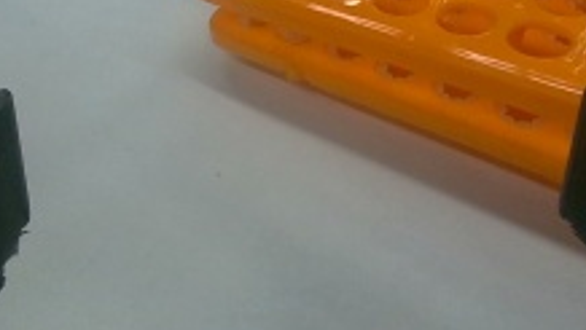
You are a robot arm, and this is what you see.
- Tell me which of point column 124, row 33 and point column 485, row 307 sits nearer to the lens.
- Going with point column 485, row 307.
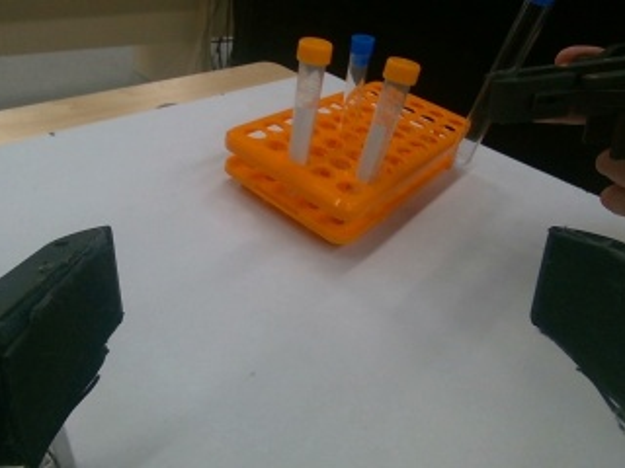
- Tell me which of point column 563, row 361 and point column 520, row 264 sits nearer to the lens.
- Going with point column 563, row 361.
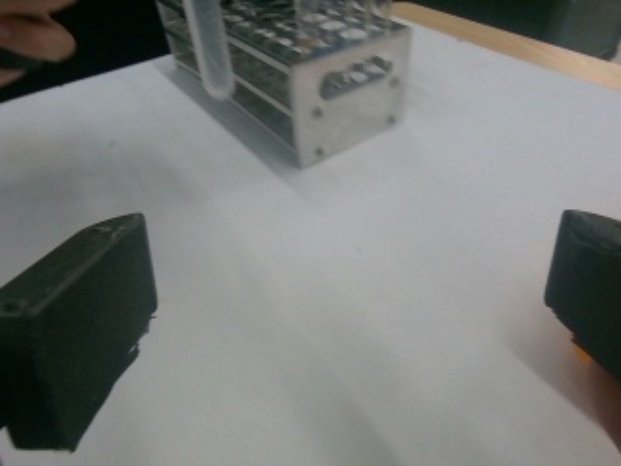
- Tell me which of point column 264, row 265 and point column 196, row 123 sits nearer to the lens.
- Going with point column 264, row 265.
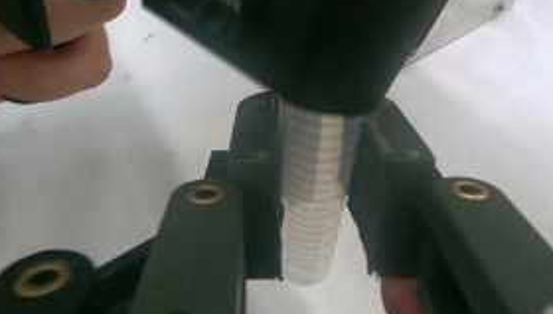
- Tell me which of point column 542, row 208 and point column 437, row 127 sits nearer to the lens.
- Going with point column 542, row 208.
